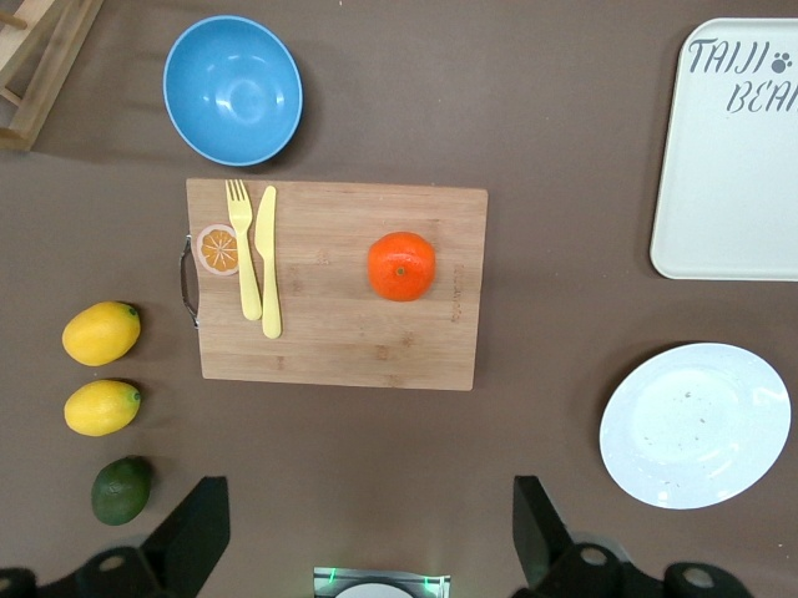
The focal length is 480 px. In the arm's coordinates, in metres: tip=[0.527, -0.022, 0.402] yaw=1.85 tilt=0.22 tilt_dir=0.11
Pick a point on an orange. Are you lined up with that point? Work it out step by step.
Orange: at (400, 258)
Going straight down, the gripper lands at: (403, 266)
Offset right in the image ≈ -0.002 m
Offset up in the image ≈ 0.008 m
Image right, in the arm's axes = (cos(yaw), sin(yaw)) = (cos(1.85), sin(1.85)) = (-0.276, 0.961)
Image up, in the arm's axes = (-sin(yaw), cos(yaw)) = (-0.961, -0.276)
Move = offset right * image right + offset up * image up = -0.002 * (-0.276, 0.961) + 0.008 * (-0.961, -0.276) = (-0.007, -0.004) m
New position = tip + move = (0.527, -0.022) + (-0.007, -0.004) = (0.520, -0.026) m
Distance to move = sqrt((-0.007)^2 + (-0.004)^2) = 0.008 m
Lined up (within 0.02 m)? 0.008 < 0.02, so yes
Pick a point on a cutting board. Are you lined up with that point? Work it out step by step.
Cutting board: at (347, 336)
Going straight down, the gripper lands at: (403, 266)
Offset right in the image ≈ -0.069 m
Offset up in the image ≈ -0.097 m
Image right, in the arm's axes = (cos(yaw), sin(yaw)) = (cos(1.85), sin(1.85)) = (-0.276, 0.961)
Image up, in the arm's axes = (-sin(yaw), cos(yaw)) = (-0.961, -0.276)
Move = offset right * image right + offset up * image up = -0.069 * (-0.276, 0.961) + (-0.097) * (-0.961, -0.276) = (0.112, -0.040) m
New position = tip + move = (0.527, -0.022) + (0.112, -0.040) = (0.639, -0.062) m
Distance to move = sqrt(0.112^2 + (-0.040)^2) = 0.119 m
Lined up (within 0.02 m)? 0.119 >= 0.02, so no
